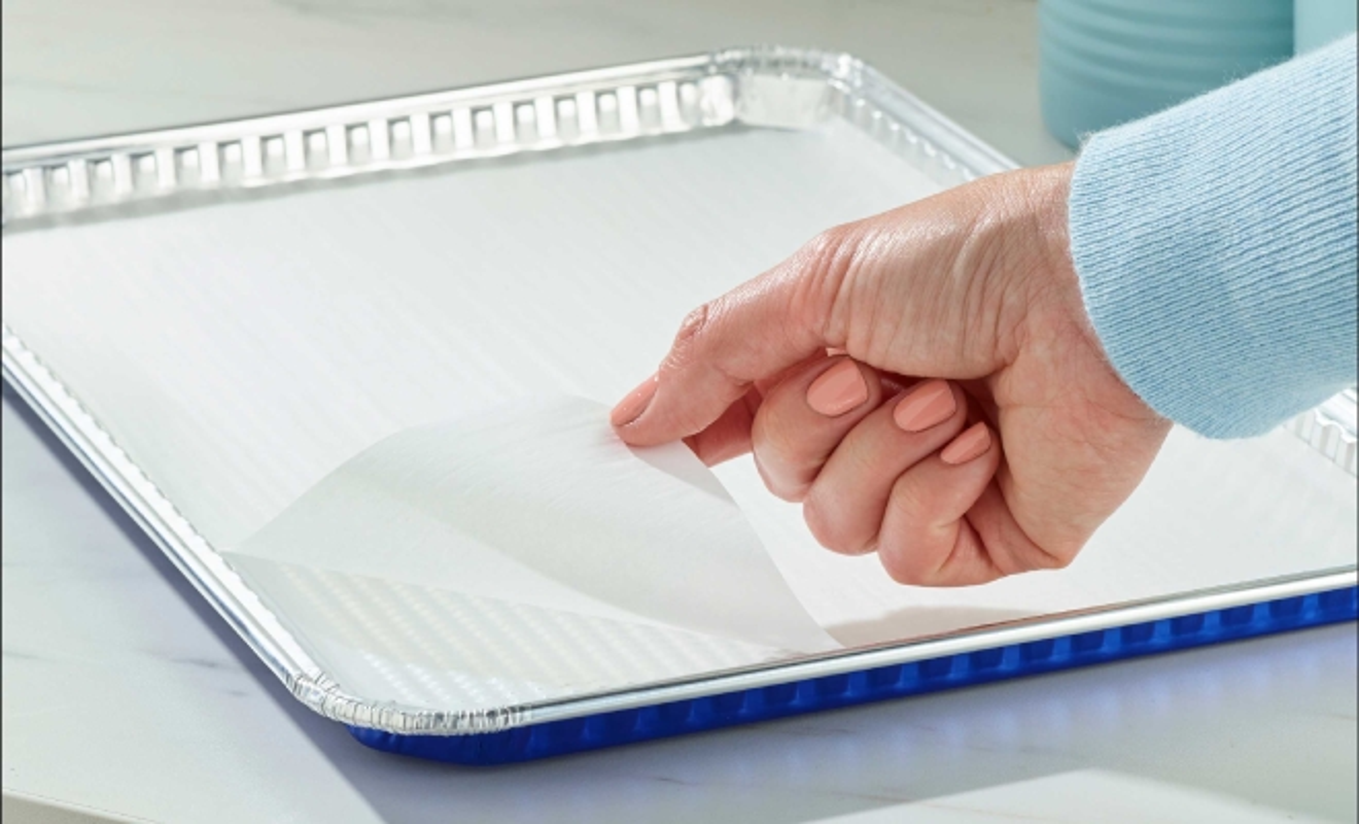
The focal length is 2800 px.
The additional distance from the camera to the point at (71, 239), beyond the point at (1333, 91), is 32.1 cm.
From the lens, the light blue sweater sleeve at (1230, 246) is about 61.7 cm away.
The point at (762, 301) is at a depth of 70.2 cm.
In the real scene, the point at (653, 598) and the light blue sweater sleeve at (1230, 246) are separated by 16.9 cm, point to point.
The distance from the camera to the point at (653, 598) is 69.0 cm.
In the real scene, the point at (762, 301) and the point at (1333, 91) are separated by 16.3 cm, point to point.
